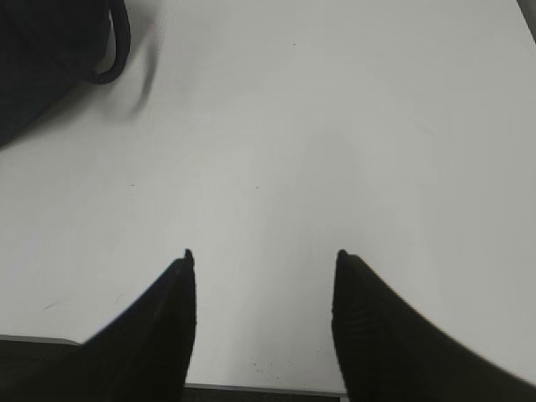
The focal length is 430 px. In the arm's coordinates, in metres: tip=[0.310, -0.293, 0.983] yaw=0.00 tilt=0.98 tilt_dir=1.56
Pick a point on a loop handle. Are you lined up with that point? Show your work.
Loop handle: at (118, 49)
Going straight down, the gripper lands at: (256, 395)
Offset right in the picture ≈ -0.127 m
Offset up in the picture ≈ 0.285 m
Picture right, in the arm's axes = (cos(yaw), sin(yaw)) = (cos(0.00), sin(0.00)) = (1.000, 0.000)
Picture up, in the arm's axes = (-sin(yaw), cos(yaw)) = (0.000, 1.000)
Move = offset right × picture right + offset up × picture up = -0.127 × (1.000, 0.000) + 0.285 × (0.000, 1.000) = (-0.127, 0.285) m
Target = tip + move = (0.310, -0.293) + (-0.127, 0.285) = (0.183, -0.008) m
Length of the move = √((-0.127)² + 0.285²) = 0.312 m
Lined up (within 0.02 m)? 0.312 ≥ 0.02, so no
